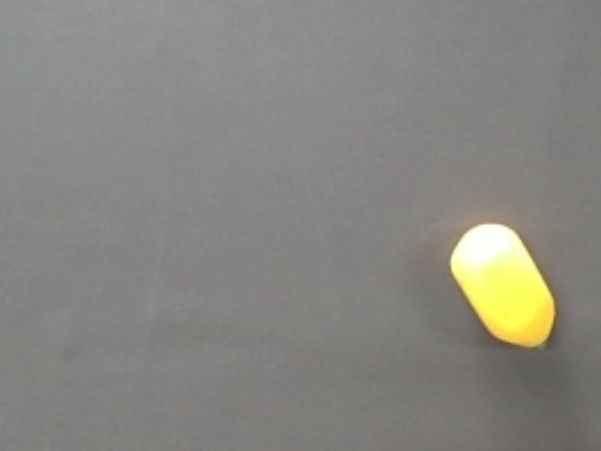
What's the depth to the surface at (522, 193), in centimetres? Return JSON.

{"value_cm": 56.7}

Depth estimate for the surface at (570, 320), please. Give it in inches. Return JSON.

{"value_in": 22.5}

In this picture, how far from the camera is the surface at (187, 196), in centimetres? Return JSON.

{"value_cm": 58.5}

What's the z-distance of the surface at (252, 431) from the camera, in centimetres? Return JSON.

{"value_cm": 59.3}

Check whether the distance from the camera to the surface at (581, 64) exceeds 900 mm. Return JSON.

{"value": false}

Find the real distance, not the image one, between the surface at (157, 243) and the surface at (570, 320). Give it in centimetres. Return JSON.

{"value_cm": 27.7}

